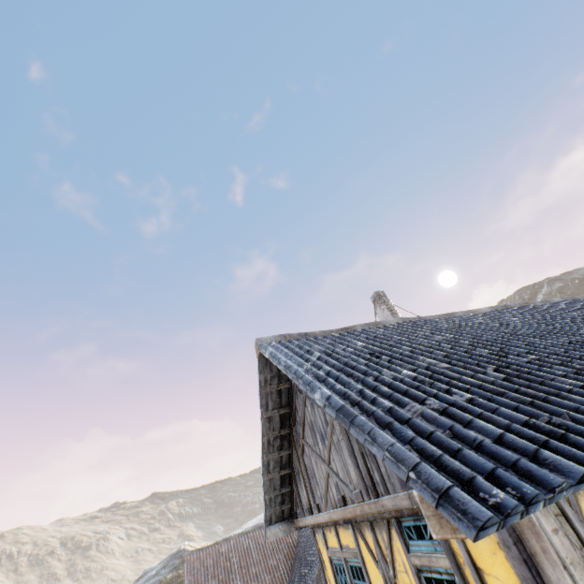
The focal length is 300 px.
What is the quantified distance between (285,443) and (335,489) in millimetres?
2028

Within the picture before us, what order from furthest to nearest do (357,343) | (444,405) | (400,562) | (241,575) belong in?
(241,575), (357,343), (400,562), (444,405)

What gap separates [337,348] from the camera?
5117mm

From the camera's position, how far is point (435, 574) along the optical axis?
120 inches

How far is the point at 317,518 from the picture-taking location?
5208 millimetres

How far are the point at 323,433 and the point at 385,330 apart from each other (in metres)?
2.37

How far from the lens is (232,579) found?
17.1m

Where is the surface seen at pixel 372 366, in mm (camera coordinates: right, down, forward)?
(1060, 993, 3894)

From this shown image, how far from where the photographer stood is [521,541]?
2211mm

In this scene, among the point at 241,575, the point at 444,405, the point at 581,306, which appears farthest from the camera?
the point at 241,575

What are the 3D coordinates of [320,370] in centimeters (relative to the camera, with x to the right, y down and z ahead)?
(39, 107, 401)

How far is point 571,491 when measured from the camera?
170 centimetres

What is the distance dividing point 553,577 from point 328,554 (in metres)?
4.79

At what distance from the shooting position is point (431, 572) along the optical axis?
121 inches

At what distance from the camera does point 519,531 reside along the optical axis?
2.22 meters

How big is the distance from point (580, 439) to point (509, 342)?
296 cm

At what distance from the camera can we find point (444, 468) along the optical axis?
1881mm

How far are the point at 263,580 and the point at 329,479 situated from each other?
1825 cm

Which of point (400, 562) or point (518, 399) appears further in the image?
point (400, 562)

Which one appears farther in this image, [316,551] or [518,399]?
[316,551]

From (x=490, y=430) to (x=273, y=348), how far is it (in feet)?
12.1

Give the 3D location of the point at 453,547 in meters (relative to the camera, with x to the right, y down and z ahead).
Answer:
(1.52, 2.41, 2.79)

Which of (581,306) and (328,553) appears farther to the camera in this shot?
(581,306)
